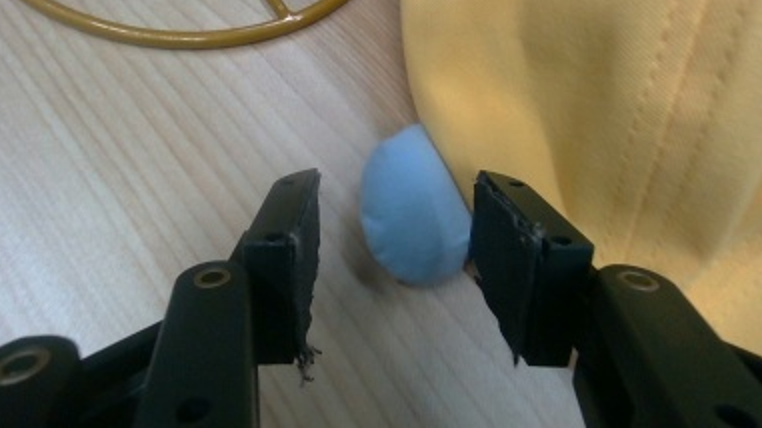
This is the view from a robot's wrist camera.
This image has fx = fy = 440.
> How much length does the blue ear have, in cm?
4.0 cm
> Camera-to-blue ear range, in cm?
11.7 cm
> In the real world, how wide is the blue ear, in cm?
2.8 cm
